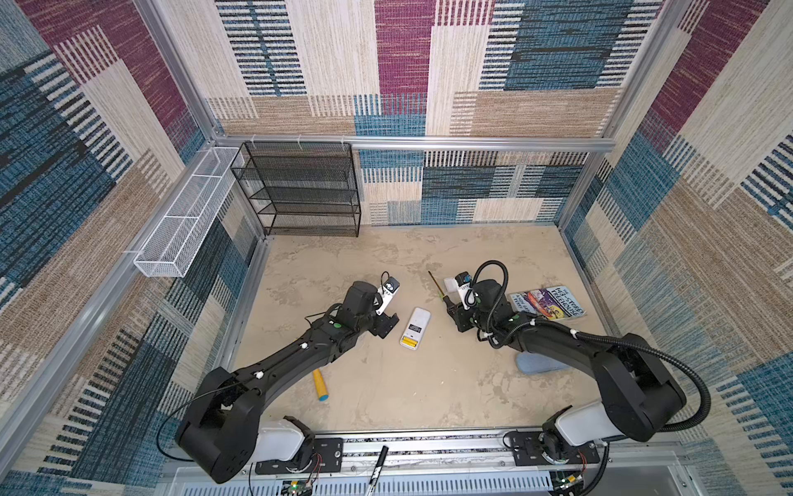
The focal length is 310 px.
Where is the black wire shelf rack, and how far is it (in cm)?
(293, 189), 113.0 cm
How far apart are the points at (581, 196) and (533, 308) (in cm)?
48.4
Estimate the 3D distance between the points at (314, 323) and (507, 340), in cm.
40.1
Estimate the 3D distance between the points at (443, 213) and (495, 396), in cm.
68.4
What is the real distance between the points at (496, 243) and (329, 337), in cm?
80.2
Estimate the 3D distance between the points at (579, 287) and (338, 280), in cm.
82.3
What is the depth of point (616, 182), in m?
0.961
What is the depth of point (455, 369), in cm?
87.9
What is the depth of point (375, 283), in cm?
106.7
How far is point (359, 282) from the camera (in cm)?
69.8
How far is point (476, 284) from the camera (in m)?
0.755
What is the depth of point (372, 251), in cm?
116.5
